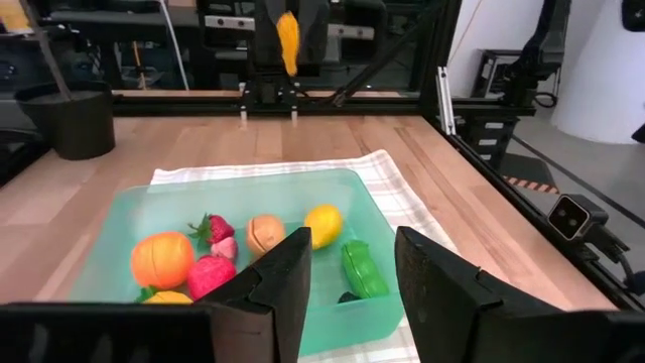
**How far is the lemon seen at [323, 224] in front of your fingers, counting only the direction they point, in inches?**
Estimated 9 in.

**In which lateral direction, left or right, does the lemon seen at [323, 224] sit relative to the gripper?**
Left, I think.

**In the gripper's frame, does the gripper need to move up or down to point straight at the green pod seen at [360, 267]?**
Shift down.

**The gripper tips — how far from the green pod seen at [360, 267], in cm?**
The gap is 22 cm.

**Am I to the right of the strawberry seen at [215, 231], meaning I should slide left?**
Yes.

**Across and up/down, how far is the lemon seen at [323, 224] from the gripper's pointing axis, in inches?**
Move 1 in left and 4 in down.

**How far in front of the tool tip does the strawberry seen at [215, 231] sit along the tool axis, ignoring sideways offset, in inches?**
8 in ahead.

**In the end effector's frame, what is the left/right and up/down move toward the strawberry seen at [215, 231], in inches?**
It's 5 in left and 4 in down.

